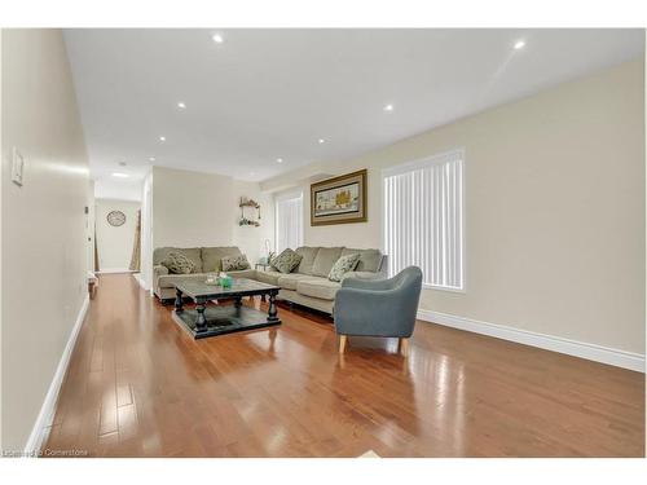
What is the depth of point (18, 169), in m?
1.193
